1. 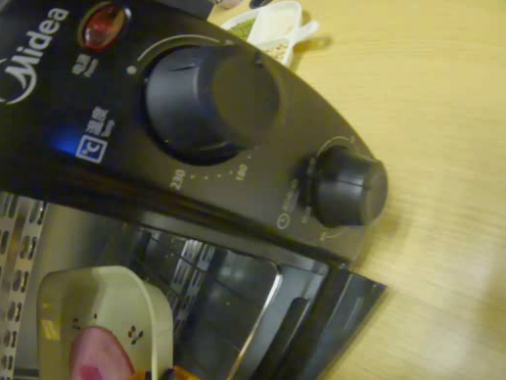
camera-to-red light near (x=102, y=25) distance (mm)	58
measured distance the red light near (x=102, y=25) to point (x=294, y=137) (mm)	64
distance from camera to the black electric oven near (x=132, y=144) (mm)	66
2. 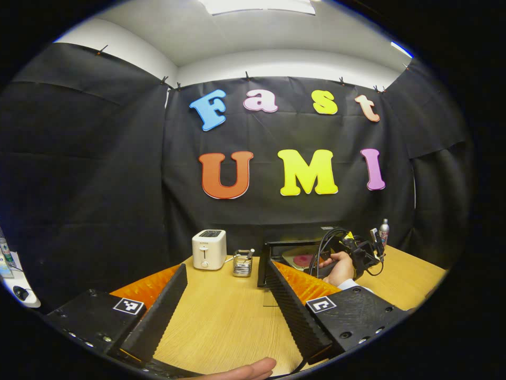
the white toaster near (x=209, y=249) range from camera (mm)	565
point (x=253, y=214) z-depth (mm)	853
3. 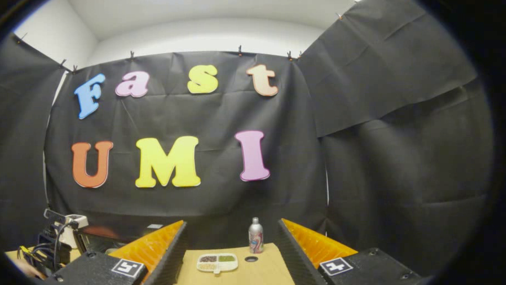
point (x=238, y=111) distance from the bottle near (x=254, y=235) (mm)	827
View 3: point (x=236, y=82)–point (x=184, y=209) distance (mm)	1007
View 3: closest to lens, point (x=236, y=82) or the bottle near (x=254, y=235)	bottle near (x=254, y=235)
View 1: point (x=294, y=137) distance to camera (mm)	98
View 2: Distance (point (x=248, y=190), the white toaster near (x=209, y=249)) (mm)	413
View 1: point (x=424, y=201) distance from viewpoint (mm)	148
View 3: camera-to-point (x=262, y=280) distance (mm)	470
